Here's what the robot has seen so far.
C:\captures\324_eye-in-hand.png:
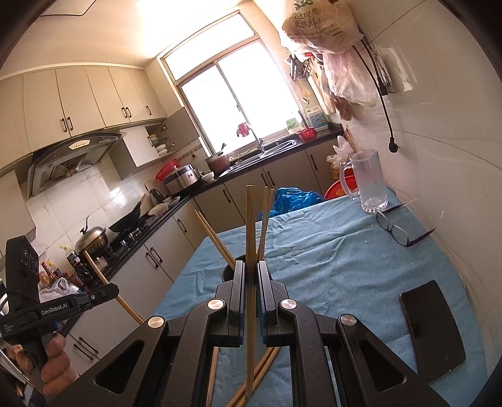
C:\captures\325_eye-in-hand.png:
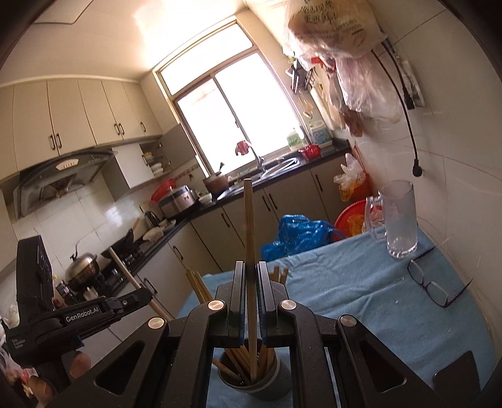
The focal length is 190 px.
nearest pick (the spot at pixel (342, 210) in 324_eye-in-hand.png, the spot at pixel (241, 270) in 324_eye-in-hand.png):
the spot at pixel (241, 270) in 324_eye-in-hand.png
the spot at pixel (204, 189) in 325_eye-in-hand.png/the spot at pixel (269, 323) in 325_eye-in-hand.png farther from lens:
the spot at pixel (204, 189) in 325_eye-in-hand.png
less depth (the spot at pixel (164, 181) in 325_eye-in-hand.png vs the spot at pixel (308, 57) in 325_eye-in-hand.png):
the spot at pixel (308, 57) in 325_eye-in-hand.png
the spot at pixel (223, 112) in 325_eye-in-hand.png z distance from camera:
71.9 inches
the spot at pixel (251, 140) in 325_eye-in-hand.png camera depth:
74.3 inches
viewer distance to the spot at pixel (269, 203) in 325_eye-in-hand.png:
56.8 inches
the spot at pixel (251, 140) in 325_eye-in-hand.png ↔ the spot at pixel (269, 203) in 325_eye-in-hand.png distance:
32.6 inches
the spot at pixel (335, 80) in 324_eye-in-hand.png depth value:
19.5 inches
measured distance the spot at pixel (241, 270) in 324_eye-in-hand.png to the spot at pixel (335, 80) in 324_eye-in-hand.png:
27.7 inches
